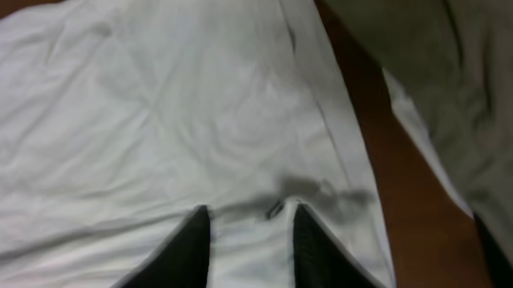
Question: If the gripper were to line up with the white cloth located at (150,101), would it shift left or right?
Answer: left

Question: how far ahead of the gripper tips is the white cloth located at (150,101) along its axis
In inches, please.
Answer: approx. 8.0 inches

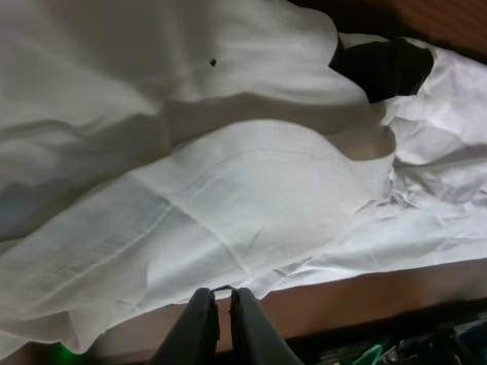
Question: If the gripper were to line up with the white cloth located at (53,91), would it shift left or right?
Answer: left

Question: how far ahead of the gripper tips is the white cloth located at (53,91) along its axis
In inches, please.
Answer: approx. 1.4 inches

